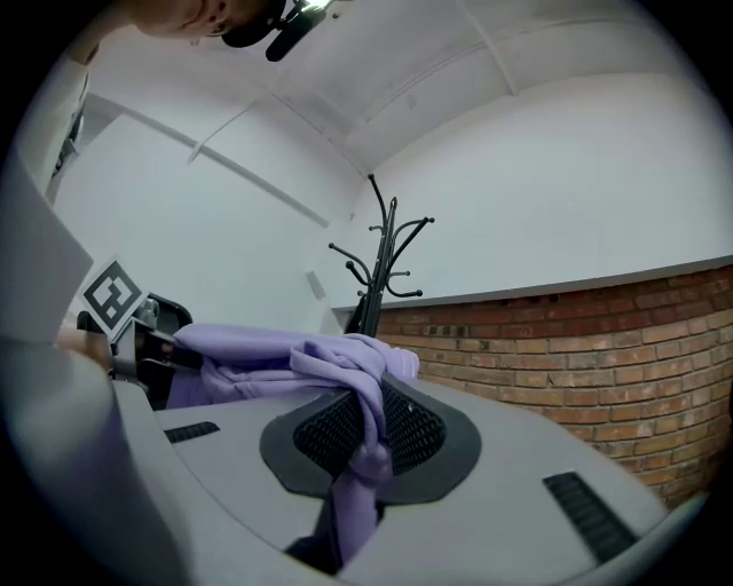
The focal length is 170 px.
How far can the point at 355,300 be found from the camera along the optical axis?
1.053 m

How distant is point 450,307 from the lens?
751 millimetres

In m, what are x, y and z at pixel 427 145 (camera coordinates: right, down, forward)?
(0.477, -1.250, 1.186)

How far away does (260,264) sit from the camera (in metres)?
1.057

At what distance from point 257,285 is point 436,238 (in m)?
1.129

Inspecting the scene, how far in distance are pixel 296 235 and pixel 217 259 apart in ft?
1.965

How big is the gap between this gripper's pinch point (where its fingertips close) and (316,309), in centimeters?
123.9

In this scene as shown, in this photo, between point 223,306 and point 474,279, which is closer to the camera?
point 474,279

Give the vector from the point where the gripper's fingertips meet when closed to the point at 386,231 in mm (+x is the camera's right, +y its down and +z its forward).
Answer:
(56, -255, 462)

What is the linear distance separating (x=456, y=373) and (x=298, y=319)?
106.7 centimetres

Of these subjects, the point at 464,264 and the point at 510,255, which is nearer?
the point at 510,255

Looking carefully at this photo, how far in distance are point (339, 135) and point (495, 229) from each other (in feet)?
6.278

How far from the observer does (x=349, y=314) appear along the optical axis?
52.19 inches

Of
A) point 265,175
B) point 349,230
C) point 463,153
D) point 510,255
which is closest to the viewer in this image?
point 510,255

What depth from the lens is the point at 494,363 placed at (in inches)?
20.92

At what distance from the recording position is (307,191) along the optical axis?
4.285 ft

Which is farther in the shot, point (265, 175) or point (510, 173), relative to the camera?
point (265, 175)

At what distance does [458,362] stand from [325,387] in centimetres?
69.5

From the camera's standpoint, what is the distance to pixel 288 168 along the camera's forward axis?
1.187 m

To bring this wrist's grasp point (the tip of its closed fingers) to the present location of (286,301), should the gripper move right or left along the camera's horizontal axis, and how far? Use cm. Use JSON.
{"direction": "left", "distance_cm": 60.6}

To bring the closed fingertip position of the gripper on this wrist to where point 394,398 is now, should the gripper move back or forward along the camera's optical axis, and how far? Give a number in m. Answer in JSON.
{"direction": "back", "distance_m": 0.019}

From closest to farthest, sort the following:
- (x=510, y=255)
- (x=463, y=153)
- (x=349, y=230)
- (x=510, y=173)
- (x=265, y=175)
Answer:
(x=510, y=255) → (x=510, y=173) → (x=463, y=153) → (x=265, y=175) → (x=349, y=230)

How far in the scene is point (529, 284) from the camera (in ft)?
1.410

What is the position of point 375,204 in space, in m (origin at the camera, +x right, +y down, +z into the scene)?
(0.025, -0.741, 1.378)

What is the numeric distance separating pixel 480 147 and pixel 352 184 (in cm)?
128.8

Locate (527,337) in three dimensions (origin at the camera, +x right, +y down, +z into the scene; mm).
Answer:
(550, 163, 479)

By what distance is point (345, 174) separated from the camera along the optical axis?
1619mm
